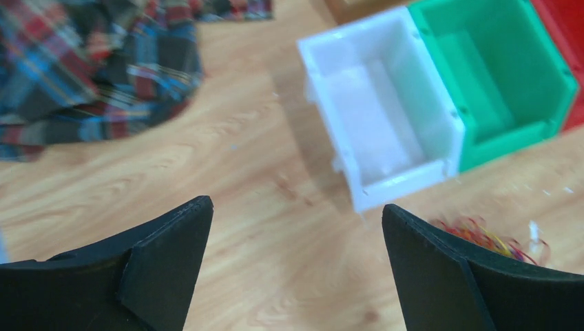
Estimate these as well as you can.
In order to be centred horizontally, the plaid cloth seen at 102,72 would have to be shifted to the right.
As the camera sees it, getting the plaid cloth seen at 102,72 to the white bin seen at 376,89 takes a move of 33.1 centimetres to the right, 1.6 centimetres down and 1.9 centimetres forward.
